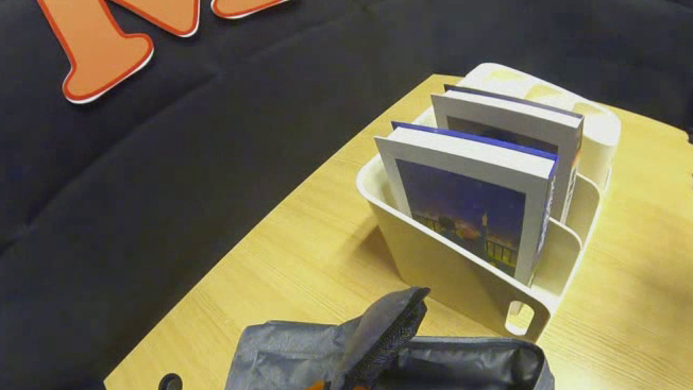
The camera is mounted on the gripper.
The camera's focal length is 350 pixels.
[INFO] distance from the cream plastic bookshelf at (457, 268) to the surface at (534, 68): 113.6 centimetres
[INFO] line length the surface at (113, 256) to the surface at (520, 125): 56.8 centimetres
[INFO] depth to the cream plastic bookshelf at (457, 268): 32.2 centimetres
